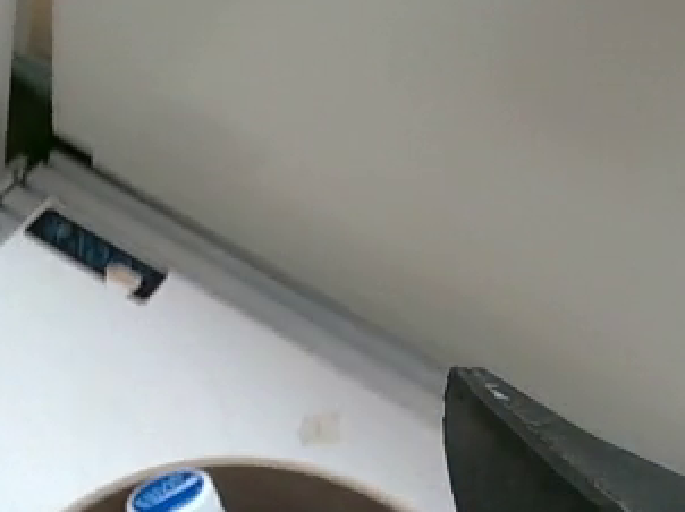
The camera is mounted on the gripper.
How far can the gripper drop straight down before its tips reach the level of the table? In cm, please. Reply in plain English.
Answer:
The tips are 39.5 cm up.
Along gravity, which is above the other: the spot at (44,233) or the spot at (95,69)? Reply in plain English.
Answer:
The spot at (95,69) is higher.
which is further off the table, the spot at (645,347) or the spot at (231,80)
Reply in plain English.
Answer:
It's the spot at (231,80).
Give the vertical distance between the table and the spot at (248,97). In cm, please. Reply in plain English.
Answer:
Its height is 13.9 cm.
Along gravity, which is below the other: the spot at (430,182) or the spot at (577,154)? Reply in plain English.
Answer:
It's the spot at (430,182).
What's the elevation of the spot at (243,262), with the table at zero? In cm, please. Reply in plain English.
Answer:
Its height is 0.0 cm.
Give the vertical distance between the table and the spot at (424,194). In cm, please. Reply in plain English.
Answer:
Its height is 13.5 cm.
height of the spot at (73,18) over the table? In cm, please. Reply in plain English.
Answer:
It's 13.2 cm up.
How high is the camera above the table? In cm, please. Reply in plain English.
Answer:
It's 52.3 cm up.
